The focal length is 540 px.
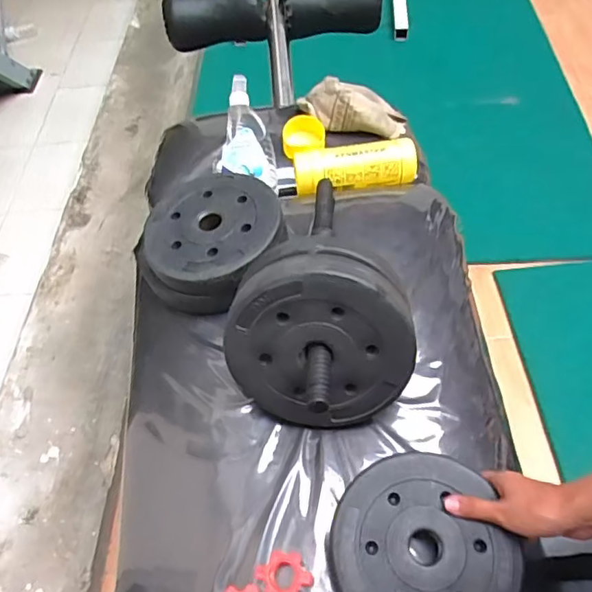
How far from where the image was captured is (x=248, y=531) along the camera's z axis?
55.9 centimetres

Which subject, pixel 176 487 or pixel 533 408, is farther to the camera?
pixel 533 408

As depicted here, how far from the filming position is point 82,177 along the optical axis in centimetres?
174.6

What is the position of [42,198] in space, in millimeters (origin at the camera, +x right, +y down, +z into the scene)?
(-969, -372, 2086)

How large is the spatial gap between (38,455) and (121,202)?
80.8 centimetres

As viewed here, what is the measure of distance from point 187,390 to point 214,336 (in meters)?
0.072

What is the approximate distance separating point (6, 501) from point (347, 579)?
95.3 cm

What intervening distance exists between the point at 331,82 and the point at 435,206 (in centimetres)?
25.4

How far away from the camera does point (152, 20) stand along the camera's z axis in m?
2.254

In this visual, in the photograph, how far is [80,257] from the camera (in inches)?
61.35

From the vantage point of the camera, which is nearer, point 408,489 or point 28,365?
point 408,489

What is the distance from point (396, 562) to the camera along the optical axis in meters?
0.500

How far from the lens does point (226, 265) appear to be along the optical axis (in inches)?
24.79

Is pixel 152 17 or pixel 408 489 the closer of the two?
pixel 408 489

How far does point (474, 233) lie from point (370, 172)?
47.61 inches

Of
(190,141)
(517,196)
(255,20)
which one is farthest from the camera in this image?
(517,196)

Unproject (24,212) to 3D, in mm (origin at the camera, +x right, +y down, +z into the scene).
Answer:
(-1000, -307, 2006)

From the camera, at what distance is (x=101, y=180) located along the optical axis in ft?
5.651

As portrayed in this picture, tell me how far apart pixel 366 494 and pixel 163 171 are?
626 millimetres

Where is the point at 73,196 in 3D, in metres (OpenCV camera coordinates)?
(-0.695, -0.311, 1.705)

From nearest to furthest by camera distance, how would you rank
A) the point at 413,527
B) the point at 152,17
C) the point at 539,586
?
the point at 413,527 < the point at 539,586 < the point at 152,17

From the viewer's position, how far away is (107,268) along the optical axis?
1524 millimetres

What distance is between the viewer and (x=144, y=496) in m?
0.596
